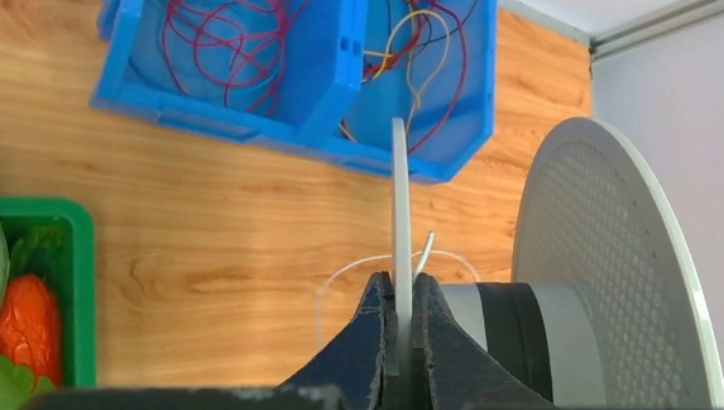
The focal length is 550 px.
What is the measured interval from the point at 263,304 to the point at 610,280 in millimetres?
361

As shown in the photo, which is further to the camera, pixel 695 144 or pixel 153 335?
pixel 695 144

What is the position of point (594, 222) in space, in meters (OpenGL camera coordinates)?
(0.071, -0.005, -0.160)

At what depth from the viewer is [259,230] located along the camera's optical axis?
18.69 inches

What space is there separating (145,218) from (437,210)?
292 mm

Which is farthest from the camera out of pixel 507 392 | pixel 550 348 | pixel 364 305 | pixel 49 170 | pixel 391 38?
pixel 391 38

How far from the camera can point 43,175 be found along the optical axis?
0.40 m

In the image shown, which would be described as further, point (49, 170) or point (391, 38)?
point (391, 38)

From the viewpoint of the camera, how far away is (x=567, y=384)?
0.502 ft

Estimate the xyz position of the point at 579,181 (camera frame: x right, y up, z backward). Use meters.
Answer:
(0.070, 0.008, -0.171)

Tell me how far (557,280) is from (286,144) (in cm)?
30.2

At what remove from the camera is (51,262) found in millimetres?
365

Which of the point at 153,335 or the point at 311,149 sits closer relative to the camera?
the point at 153,335

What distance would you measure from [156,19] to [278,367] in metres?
0.30

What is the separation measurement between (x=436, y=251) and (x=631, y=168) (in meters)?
0.44

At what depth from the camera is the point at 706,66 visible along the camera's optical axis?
2.278 ft

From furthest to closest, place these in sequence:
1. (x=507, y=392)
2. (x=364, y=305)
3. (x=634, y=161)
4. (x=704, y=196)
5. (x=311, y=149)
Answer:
(x=704, y=196), (x=311, y=149), (x=634, y=161), (x=364, y=305), (x=507, y=392)

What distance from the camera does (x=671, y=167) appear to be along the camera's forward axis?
72.5 centimetres

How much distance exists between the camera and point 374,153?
0.48 meters

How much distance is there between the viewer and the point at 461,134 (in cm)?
50.1

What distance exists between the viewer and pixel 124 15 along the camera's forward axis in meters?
0.33

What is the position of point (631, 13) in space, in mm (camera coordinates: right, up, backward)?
(382, 272, -747)

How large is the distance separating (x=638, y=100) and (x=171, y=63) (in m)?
0.65
